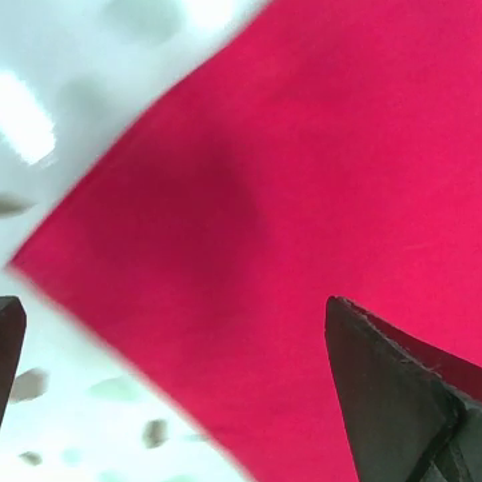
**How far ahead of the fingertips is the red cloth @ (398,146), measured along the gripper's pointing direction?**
It's 2.5 in.

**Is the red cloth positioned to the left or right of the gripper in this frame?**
From what I can see, right.

